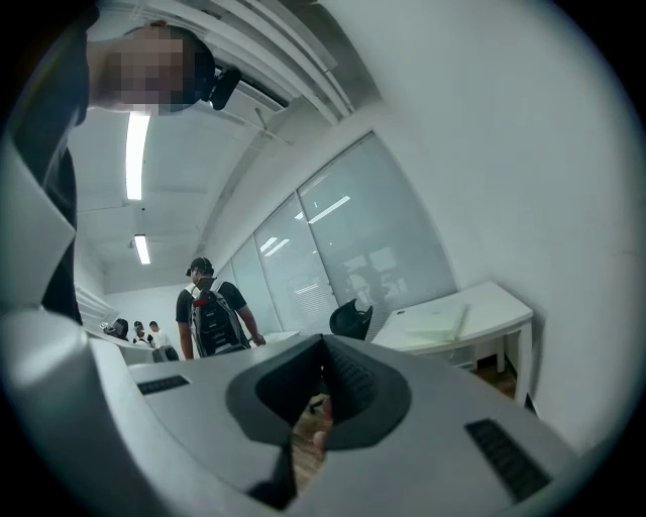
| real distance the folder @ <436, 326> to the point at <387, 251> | 0.75 meters. |
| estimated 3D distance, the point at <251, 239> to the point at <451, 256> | 2.65 meters. |
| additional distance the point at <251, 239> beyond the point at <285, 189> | 0.49 meters. |
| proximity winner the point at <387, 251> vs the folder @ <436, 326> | The folder @ <436, 326>. |
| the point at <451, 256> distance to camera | 0.95 meters. |
